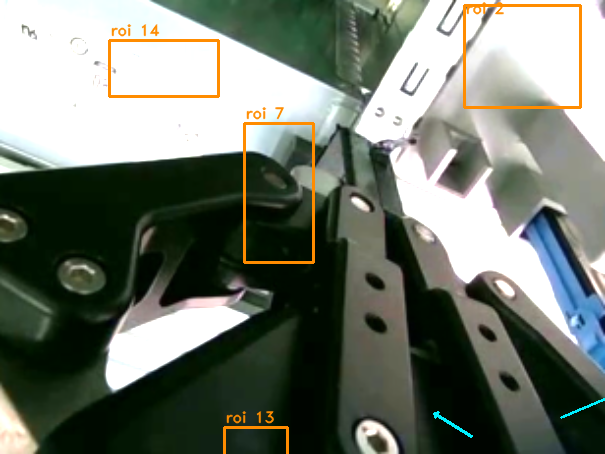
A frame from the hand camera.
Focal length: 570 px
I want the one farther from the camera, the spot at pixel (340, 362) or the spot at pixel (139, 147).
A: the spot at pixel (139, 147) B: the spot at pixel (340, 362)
A
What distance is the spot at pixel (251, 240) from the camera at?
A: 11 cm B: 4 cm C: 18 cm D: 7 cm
A
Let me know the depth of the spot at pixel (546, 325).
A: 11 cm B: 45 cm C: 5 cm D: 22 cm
A
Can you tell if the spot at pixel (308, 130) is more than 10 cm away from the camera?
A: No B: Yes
B
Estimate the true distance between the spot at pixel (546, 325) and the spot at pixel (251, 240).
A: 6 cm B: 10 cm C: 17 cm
A
